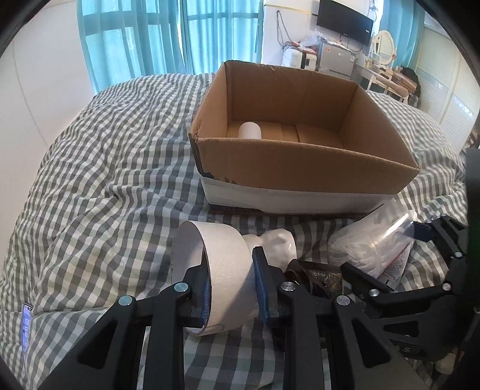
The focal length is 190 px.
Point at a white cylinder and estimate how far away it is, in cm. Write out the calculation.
Location: (250, 130)
Edge pixels: (238, 130), (260, 130)
Size in pixels = 260 - 238 = 22 px
Real size ≈ 2.9 cm
Depth = focal length × real size / size in pixels = 190 × 2.9 / 22 = 25.0 cm
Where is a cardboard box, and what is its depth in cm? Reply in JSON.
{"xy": [300, 167], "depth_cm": 12.5}
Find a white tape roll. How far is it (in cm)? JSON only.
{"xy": [218, 270], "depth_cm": 9.2}
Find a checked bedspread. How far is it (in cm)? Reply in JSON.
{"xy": [104, 167], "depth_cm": 23.9}
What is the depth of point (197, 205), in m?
0.202
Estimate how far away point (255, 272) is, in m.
0.100
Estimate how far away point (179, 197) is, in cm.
20.5
